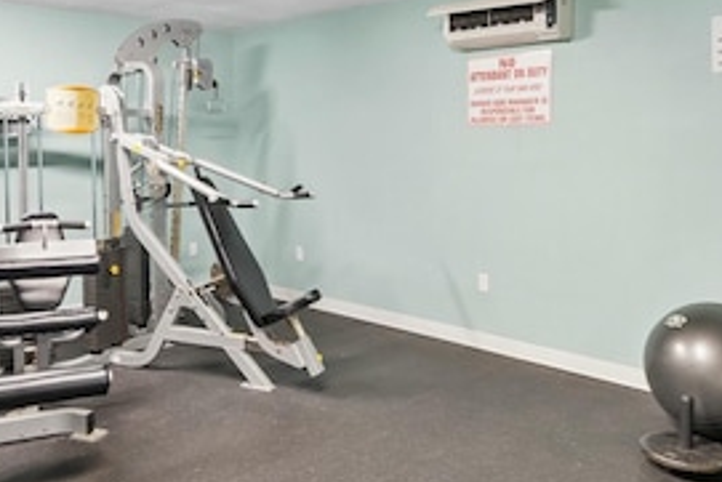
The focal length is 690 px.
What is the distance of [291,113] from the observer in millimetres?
5203

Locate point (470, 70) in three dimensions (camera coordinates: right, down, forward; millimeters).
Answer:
(638, -1037, 4053)

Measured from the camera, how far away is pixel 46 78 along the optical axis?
447cm

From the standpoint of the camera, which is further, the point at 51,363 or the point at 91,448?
the point at 51,363

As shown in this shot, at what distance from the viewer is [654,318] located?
3526 mm

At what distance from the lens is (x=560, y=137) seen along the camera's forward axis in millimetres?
3734

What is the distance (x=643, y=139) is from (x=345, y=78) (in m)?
2.13

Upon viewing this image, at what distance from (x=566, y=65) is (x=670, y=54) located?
1.73 ft

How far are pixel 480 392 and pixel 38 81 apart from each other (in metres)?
3.41

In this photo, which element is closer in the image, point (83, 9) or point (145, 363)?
point (145, 363)

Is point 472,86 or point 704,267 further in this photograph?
point 472,86

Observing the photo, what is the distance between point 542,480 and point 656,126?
1.77 metres

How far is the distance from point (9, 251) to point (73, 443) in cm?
84

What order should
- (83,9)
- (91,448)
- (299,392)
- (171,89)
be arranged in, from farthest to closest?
(171,89)
(83,9)
(299,392)
(91,448)

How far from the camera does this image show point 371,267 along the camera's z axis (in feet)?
15.9

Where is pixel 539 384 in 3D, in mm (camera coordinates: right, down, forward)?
(875, 685, 3644)

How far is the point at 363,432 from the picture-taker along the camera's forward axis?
3.04 meters

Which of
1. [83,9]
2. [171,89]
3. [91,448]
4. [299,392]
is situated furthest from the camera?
[171,89]

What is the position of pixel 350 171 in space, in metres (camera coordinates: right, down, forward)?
(-0.09, -0.52, 4.87)

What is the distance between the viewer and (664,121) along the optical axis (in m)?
3.36

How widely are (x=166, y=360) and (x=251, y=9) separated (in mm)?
2440

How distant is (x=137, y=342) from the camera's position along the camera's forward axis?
12.8 feet

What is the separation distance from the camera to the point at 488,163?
13.3ft
